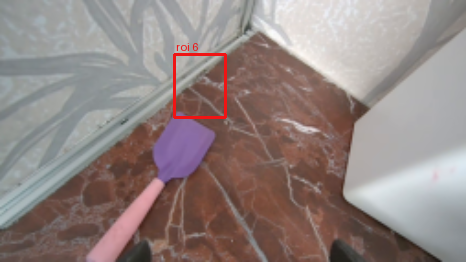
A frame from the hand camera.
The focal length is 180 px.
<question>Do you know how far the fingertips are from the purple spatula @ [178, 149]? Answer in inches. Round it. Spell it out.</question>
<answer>Eight inches</answer>
